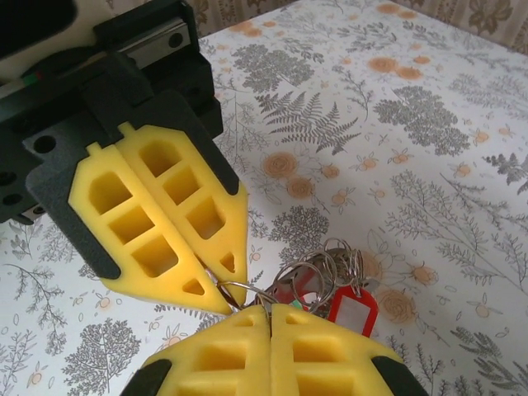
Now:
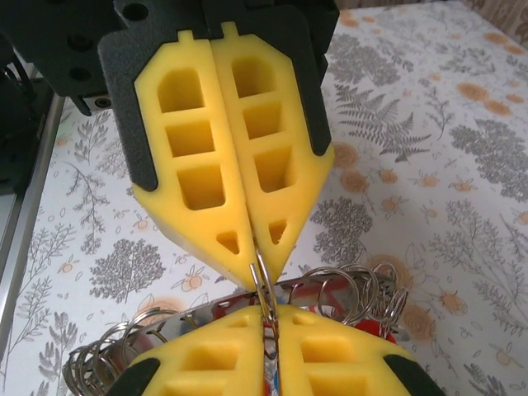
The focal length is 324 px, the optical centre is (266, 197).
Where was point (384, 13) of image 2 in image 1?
[282, 14]
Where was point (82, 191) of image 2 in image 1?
[31, 290]
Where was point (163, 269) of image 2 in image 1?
[139, 341]
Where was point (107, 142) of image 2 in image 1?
[45, 228]
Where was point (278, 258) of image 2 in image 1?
moved
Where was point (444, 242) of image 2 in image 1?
[399, 218]
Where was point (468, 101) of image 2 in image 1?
[381, 75]
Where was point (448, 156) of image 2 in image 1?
[379, 133]
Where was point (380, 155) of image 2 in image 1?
[317, 153]
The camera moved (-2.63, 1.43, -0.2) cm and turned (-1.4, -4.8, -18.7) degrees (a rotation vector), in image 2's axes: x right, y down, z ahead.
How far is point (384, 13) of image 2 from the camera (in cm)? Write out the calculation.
In image 1: (282, 14)
Lens distortion: small
Corrected for the turn = (282, 14) rotated by (1.4, 4.8, 18.7) degrees = (370, 20)
Disparity in x = 370 − 384 = -14 px
Pixels from centre = 370 − 266 = 104 px
Depth = (focal length × move right − pixels from centre × move ahead) ÷ disparity = (324 × (-2.63) − 104 × (-0.2)) ÷ (-14) = (-852.12 − (-20.8)) ÷ (-14) = -831.32 ÷ (-14) = 59.4 cm
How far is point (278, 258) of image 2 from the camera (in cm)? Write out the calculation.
In image 1: it moved, so can't triangulate
Depth ≈ 8.2 cm
